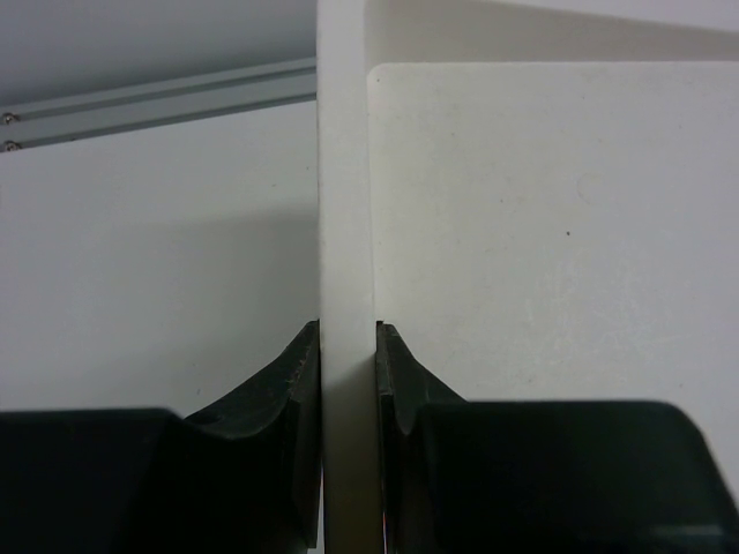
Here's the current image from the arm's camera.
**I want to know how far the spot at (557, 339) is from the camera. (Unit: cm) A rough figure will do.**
16 cm

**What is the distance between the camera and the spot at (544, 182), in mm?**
182 mm

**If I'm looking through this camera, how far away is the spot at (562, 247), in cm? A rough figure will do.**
18 cm

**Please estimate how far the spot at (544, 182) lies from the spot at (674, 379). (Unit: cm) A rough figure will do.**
9 cm

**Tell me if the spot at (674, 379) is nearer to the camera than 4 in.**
no

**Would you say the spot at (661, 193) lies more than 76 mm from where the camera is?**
yes

